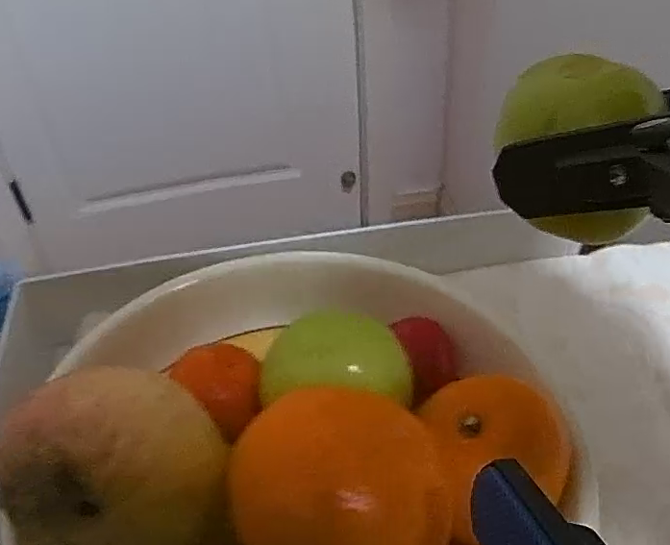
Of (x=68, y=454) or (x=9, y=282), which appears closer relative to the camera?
(x=68, y=454)

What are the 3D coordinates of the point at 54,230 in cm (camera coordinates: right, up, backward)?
(-62.6, 10.0, -122.5)

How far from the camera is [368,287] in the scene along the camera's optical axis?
235mm

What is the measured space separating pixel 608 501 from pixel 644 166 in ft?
0.48

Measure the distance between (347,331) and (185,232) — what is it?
3.888ft

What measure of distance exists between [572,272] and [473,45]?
2.783 feet

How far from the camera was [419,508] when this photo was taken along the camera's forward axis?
128 mm

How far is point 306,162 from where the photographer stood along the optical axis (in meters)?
1.25

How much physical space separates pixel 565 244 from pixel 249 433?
0.639ft

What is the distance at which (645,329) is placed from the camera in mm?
251

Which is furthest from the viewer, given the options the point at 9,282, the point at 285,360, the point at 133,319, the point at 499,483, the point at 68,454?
the point at 9,282

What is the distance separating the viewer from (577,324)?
254 mm

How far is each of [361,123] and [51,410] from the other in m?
1.12

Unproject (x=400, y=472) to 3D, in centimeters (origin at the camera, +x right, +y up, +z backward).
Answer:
(1.6, -4.6, -13.1)

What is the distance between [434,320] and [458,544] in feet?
0.30

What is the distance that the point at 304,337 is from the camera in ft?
0.60

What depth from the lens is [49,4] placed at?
87.3cm

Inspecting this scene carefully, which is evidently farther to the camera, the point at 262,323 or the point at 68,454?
the point at 262,323

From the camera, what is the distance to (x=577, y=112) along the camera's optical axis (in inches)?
5.17

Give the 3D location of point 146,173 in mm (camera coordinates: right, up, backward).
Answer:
(-387, 210, -1180)

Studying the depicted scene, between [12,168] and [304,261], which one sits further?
[12,168]

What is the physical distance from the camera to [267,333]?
9.54 inches

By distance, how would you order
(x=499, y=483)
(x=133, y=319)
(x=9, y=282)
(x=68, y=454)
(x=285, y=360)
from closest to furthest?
(x=499, y=483) → (x=68, y=454) → (x=285, y=360) → (x=133, y=319) → (x=9, y=282)
